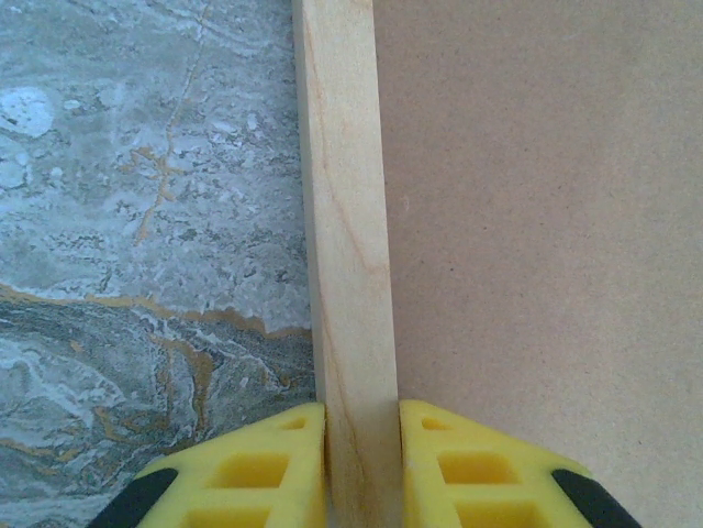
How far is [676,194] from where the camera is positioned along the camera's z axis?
0.387 feet

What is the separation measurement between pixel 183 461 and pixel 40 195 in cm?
6.2

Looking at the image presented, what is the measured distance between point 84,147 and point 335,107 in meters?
0.05

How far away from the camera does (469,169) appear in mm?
106

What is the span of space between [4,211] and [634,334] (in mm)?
151

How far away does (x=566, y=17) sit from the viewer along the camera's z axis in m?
0.11

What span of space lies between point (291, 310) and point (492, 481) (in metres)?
0.05

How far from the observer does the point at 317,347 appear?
89 mm

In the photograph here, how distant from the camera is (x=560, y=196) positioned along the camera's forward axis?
0.11m

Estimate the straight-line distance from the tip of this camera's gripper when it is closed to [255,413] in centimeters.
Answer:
2.4

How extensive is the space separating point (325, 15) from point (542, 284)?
0.263 ft

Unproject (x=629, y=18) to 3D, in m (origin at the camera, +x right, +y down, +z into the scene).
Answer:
(0.074, -0.067, 0.115)

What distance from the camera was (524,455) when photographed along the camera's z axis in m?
0.07

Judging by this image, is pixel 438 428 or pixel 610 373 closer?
pixel 438 428

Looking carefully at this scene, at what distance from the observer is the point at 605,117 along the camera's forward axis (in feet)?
0.37

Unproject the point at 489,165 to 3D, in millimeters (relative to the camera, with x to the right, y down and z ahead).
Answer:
(33, -25, 107)

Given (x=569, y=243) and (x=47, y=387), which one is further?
(x=569, y=243)

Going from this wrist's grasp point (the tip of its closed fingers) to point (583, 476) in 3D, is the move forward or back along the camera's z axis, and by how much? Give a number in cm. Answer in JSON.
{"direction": "back", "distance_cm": 3.2}

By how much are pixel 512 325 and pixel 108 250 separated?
0.310ft

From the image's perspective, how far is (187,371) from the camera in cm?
9.3

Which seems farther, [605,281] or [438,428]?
[605,281]

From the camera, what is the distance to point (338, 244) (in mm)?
85

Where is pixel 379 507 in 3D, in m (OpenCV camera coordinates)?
(0.005, 0.048, 0.085)

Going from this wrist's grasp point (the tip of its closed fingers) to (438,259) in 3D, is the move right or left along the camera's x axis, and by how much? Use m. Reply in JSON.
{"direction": "right", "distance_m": 0.018}

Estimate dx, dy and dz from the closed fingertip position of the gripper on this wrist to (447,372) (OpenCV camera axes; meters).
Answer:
(0.021, -0.009, 0.012)
